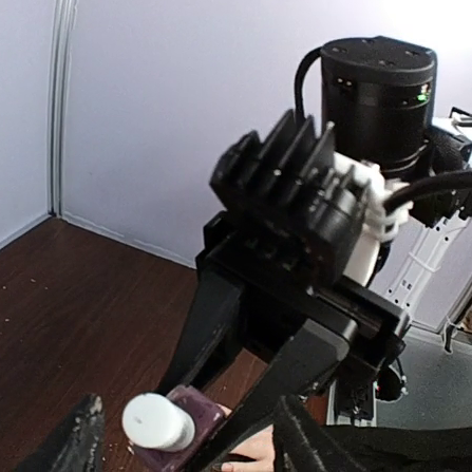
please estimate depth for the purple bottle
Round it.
0.08 metres.
